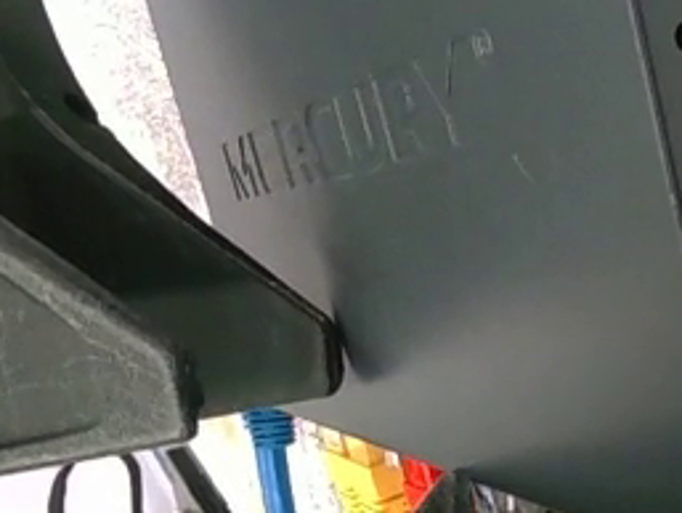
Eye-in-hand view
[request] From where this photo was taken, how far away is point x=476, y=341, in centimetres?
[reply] About 13.3 centimetres
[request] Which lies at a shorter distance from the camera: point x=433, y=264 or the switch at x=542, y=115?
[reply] The switch at x=542, y=115
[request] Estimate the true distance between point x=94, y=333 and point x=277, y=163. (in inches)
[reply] About 2.1 inches
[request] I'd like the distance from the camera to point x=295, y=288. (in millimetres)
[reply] About 194 millimetres
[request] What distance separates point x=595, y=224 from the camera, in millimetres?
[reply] About 101 millimetres
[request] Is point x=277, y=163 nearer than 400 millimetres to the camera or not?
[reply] Yes
